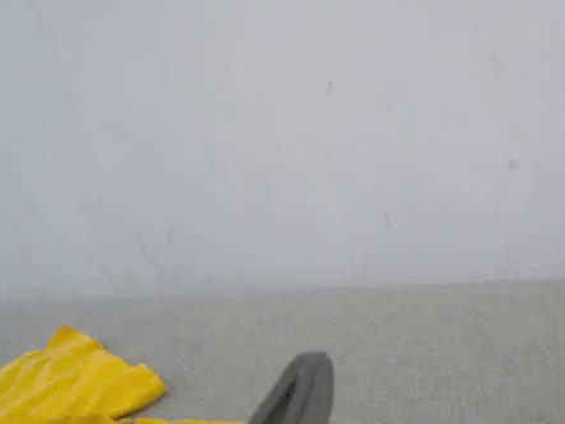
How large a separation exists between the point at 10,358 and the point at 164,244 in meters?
0.251

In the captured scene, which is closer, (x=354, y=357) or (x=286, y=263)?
(x=354, y=357)

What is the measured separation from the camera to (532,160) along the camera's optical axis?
0.546m

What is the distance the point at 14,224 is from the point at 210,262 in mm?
223

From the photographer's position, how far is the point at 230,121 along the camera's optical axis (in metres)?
0.629

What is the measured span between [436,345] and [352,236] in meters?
0.276

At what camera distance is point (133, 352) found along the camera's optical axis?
46.5cm

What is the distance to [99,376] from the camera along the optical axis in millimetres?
422

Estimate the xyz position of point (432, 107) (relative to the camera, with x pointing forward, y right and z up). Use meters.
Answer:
(0.556, 0.130, 0.094)

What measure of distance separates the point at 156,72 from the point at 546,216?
0.381 m

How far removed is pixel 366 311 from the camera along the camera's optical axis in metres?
0.442

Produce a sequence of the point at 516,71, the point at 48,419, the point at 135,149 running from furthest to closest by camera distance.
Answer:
the point at 135,149 > the point at 516,71 > the point at 48,419

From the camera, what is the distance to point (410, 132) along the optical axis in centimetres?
57.4

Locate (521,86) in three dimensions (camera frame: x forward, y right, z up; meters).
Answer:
(0.521, 0.200, 0.110)

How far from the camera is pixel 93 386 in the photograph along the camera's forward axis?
0.412 meters

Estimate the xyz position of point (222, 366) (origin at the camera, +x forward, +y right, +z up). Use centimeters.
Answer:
(41.5, -3.8, -9.9)

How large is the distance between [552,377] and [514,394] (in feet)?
0.085

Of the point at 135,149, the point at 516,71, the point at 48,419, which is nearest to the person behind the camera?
the point at 48,419

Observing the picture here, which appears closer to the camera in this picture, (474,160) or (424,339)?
(424,339)

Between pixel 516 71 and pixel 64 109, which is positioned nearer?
pixel 516 71

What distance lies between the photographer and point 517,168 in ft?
1.817

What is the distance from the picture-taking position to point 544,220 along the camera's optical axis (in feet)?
1.865

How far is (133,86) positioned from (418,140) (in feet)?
0.869
